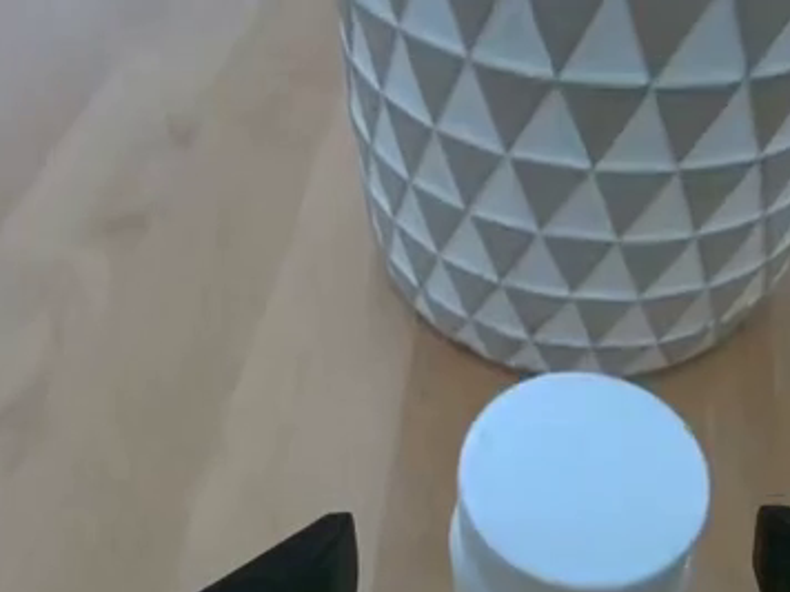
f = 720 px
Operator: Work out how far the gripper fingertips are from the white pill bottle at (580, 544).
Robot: 0.6 in
